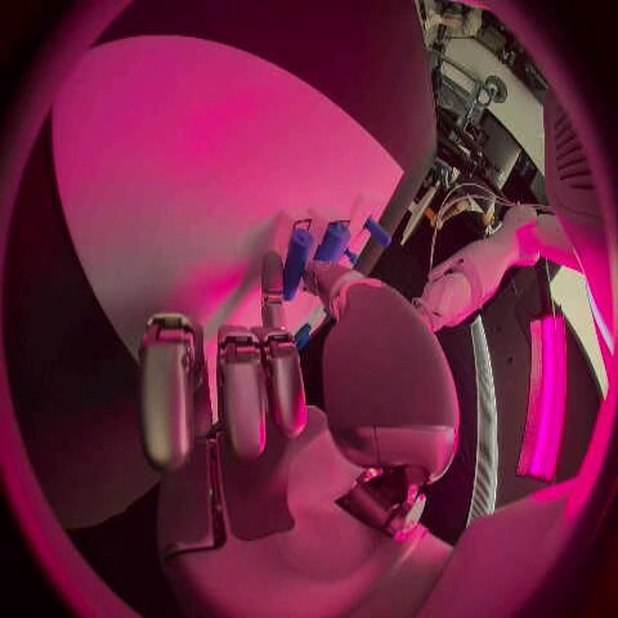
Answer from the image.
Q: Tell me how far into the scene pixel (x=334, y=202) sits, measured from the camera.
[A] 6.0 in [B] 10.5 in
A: A
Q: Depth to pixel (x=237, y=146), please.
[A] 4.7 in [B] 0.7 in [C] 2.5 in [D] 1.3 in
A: C
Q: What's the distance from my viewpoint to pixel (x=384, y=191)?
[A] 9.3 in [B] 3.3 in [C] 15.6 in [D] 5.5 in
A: A
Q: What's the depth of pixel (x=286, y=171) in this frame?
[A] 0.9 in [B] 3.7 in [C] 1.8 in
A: B
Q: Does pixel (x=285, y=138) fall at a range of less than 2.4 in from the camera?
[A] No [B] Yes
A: A
